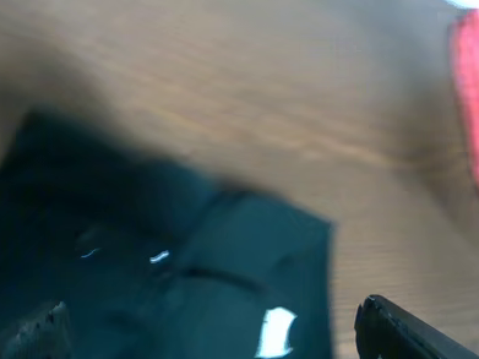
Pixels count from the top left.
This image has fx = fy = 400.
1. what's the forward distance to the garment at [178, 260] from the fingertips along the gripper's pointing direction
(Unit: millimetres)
About 128 millimetres along the axis.
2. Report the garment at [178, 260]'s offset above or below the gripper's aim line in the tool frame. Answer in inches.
The up/down move of the end effector in its own frame that lines it up with the garment at [178, 260] is 3.3 inches down.
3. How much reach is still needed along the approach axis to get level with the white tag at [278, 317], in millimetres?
Approx. 132 millimetres.
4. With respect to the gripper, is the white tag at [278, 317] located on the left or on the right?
From what I can see, right.
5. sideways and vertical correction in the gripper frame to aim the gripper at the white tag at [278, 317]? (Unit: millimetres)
Move 44 millimetres to the right and 135 millimetres down.
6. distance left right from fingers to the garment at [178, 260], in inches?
About 0.9 inches to the left, I think.
